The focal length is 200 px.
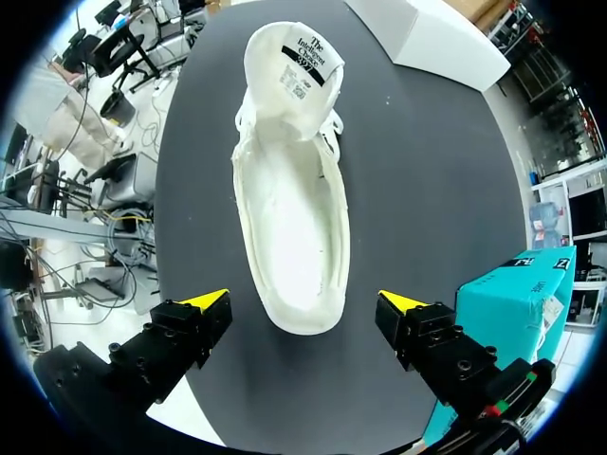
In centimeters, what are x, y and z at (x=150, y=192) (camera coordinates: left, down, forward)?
(75.9, -15.1, 76.4)

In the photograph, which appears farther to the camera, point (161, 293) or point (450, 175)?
point (450, 175)

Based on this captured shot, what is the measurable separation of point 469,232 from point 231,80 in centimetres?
44.1

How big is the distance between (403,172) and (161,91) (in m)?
1.855

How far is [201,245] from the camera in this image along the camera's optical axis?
0.709ft

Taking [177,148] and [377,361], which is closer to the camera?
[377,361]

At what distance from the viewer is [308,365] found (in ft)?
0.667

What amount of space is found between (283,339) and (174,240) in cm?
18.0

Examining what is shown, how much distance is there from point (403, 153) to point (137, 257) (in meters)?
1.111

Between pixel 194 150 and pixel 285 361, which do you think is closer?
pixel 285 361

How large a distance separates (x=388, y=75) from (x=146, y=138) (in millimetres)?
1525

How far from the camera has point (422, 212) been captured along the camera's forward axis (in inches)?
9.06

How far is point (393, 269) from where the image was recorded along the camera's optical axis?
0.723ft

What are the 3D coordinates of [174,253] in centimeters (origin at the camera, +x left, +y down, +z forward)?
(16.4, 3.8, 21.3)

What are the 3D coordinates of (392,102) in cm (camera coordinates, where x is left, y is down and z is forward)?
(-13.5, -18.7, 25.0)

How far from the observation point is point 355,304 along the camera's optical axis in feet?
0.702

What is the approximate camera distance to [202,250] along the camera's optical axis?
8.47 inches

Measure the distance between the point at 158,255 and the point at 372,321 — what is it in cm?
28.5

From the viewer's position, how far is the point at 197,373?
7.65 inches

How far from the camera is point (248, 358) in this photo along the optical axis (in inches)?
7.94

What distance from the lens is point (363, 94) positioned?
0.249 metres
